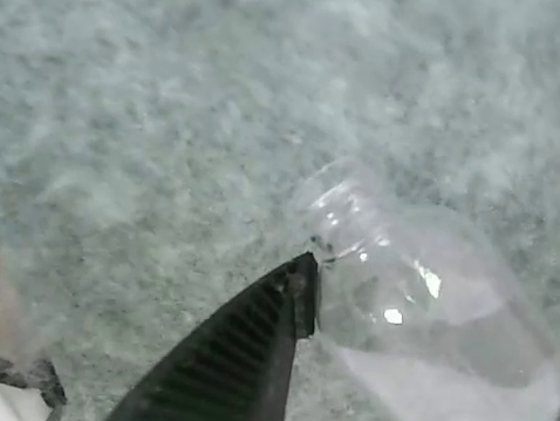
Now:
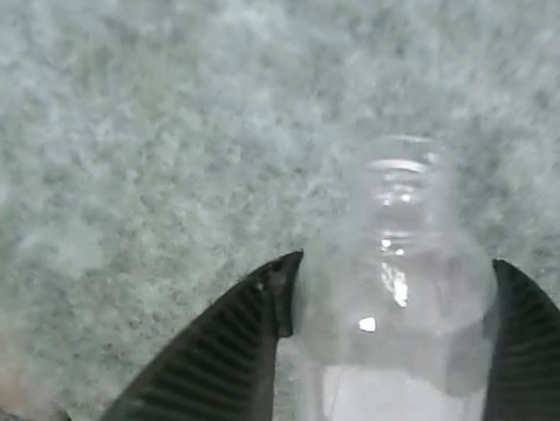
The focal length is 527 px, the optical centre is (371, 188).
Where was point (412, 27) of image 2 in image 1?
[498, 52]
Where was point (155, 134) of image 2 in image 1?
[220, 101]
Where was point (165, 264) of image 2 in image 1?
[193, 229]
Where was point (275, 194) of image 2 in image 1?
[321, 183]
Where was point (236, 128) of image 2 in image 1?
[303, 111]
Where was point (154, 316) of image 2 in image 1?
[167, 279]
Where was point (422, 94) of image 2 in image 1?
[490, 115]
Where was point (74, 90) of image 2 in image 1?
[150, 41]
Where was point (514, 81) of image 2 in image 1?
out of view
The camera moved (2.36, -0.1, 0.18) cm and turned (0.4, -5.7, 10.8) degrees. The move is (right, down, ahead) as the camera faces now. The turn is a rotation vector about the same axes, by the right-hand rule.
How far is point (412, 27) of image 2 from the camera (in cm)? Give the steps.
In image 1: (498, 52)
Lens distortion: small
Without the rotation = (498, 52) rotated by (-0.4, 5.7, -10.8) degrees = (526, 25)
Parallax in x = 526 - 412 = 114 px
Pixels from centre = 526 - 371 = 155 px
Depth = (focal length * move right - pixels from centre * move ahead) / parallax = (527 * 2.36 - 155 * 0.18) / 114 = (1243.72 - 27.9) / 114 = 1215.82 / 114 = 10.7 cm
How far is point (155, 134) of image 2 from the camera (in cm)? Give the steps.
In image 1: (220, 101)
Lens distortion: small
Without the rotation = (220, 101) rotated by (-0.4, 5.7, -10.8) degrees = (262, 131)
Parallax in x = 262 - 155 = 107 px
Pixels from centre = 262 - 371 = -109 px
Depth = (focal length * move right - pixels from centre * move ahead) / parallax = (527 * 2.36 - (-109) * 0.18) / 107 = (1243.72 - (-19.62)) / 107 = 1263.34 / 107 = 11.8 cm
